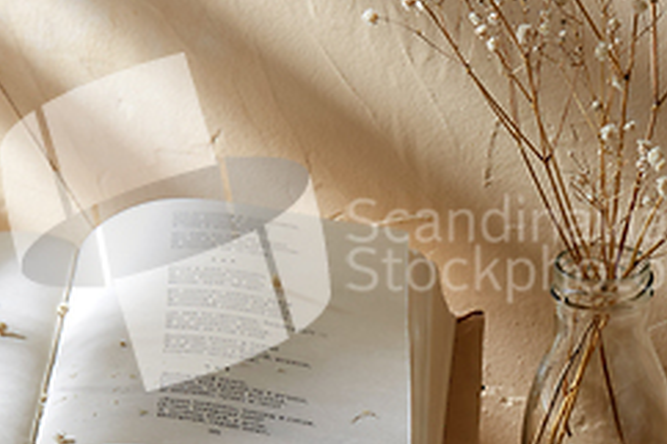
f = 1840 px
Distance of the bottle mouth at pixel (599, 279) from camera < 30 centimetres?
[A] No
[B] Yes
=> A
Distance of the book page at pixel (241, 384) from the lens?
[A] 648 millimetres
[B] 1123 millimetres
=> A
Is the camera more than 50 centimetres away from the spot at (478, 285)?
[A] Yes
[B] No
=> A
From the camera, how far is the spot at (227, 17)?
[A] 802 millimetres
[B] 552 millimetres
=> A
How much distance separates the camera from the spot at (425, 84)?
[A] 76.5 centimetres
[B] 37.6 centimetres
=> A
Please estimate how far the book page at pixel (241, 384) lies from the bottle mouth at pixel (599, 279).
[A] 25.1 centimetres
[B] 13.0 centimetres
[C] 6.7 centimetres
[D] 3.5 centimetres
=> B
